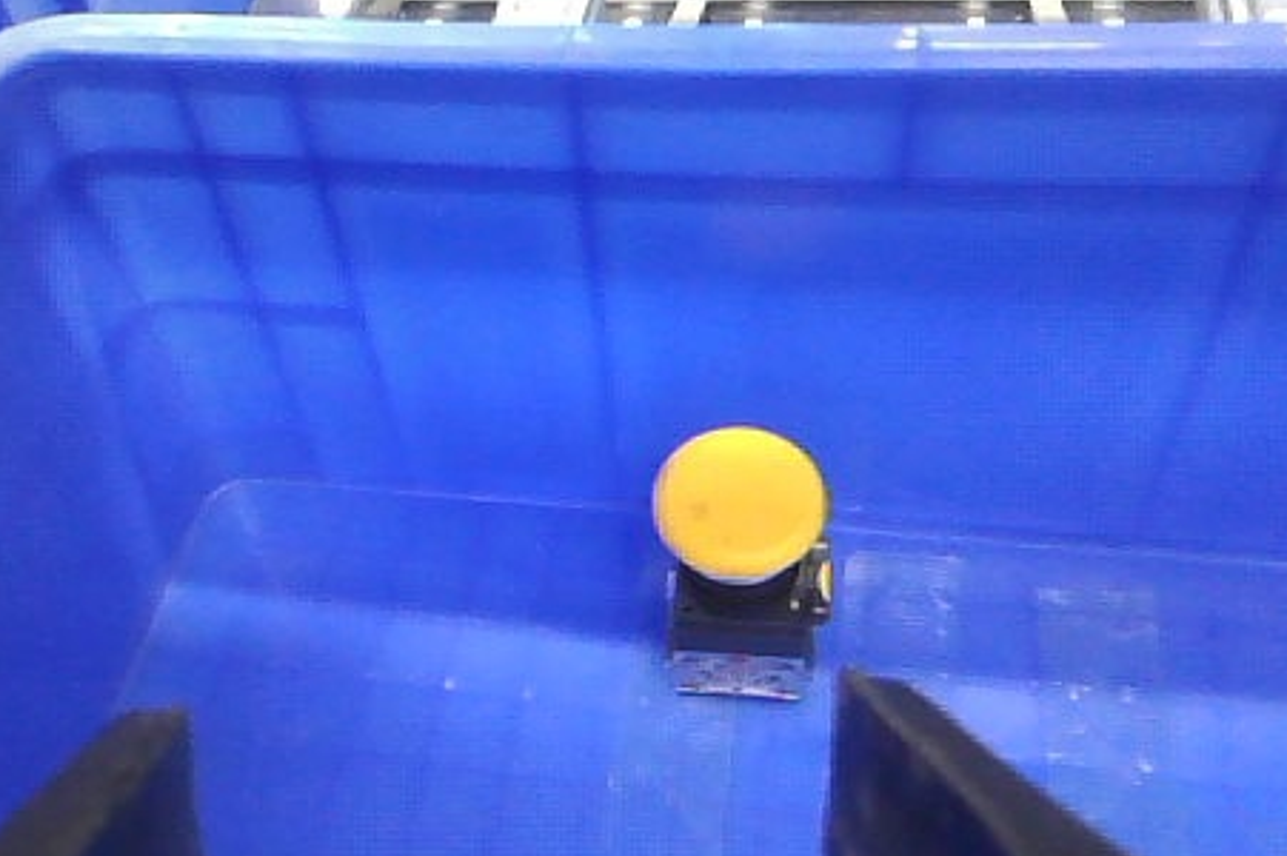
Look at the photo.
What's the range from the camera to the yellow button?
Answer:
approx. 12.0 in
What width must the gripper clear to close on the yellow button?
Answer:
approx. 1.4 in
